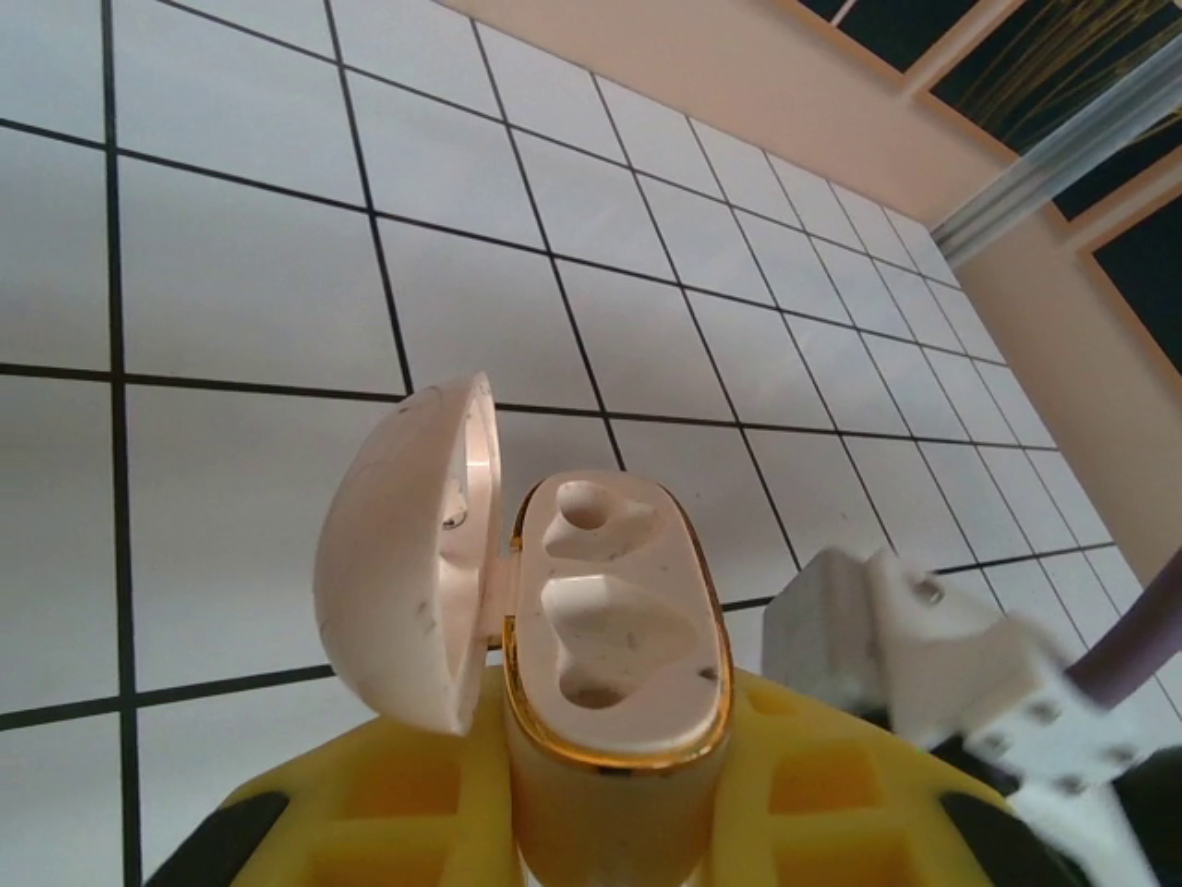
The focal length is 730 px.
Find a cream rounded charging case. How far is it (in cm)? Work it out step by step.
Location: (601, 605)
Endpoints: (325, 524), (720, 612)
Span in the image = √((720 − 325)² + (612 − 524)²) = 405 px
Physical span ≈ 4.0 cm
Depth = focal length × physical span ÷ span in the image = 730 × 4.0 ÷ 405 = 7.2 cm
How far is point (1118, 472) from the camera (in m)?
0.73
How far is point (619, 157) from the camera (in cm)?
49.1
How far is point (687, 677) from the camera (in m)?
0.07
